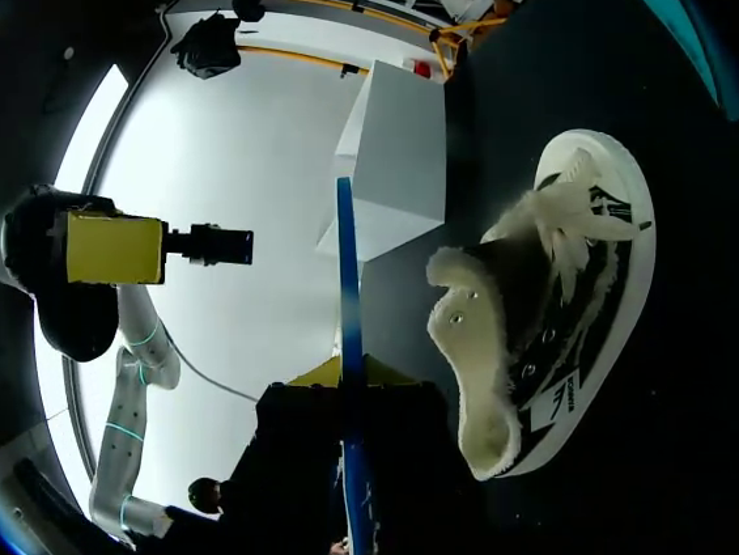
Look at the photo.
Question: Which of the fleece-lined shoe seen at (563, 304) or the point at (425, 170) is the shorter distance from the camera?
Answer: The fleece-lined shoe seen at (563, 304)

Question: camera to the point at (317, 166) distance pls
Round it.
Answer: 1.5m

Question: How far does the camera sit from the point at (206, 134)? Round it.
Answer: 1.3m

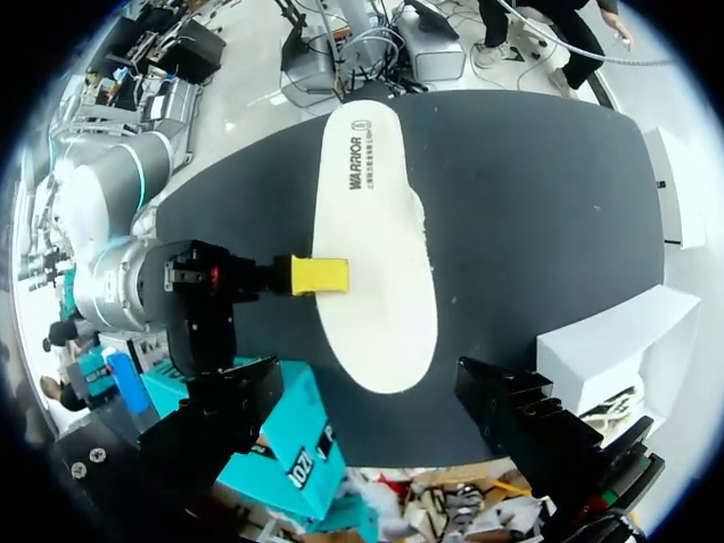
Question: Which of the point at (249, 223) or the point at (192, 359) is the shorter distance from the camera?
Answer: The point at (192, 359)

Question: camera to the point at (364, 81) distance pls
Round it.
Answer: 0.8m

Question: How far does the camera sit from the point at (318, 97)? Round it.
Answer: 0.9m

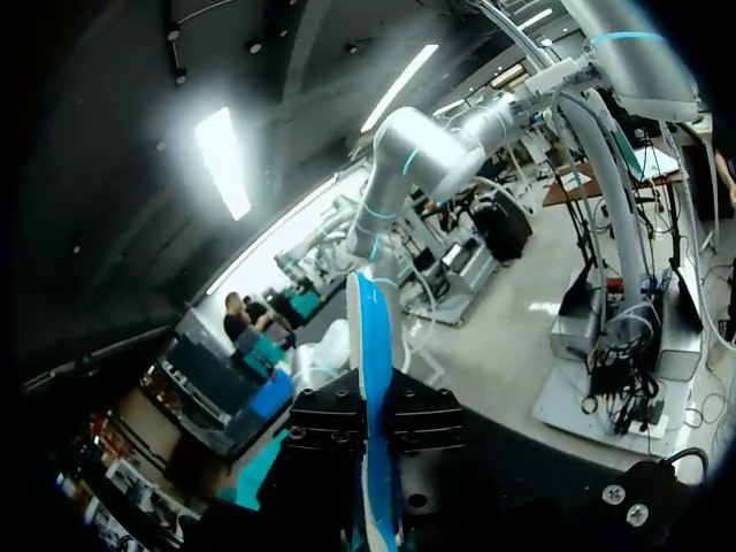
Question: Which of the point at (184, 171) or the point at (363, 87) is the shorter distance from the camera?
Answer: The point at (184, 171)

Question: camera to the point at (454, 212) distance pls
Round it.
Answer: 2.2m

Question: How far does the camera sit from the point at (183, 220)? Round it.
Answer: 2.7m

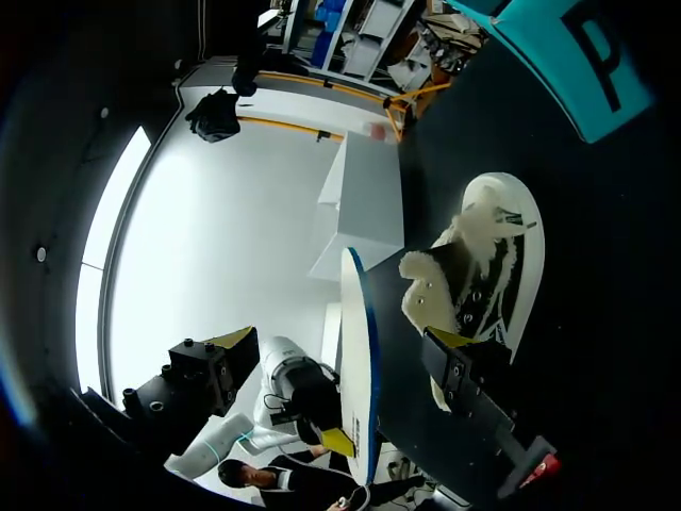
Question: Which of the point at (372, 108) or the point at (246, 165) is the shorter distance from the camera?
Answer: The point at (246, 165)

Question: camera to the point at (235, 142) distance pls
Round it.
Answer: 1.6m

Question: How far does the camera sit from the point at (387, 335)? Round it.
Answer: 0.4m

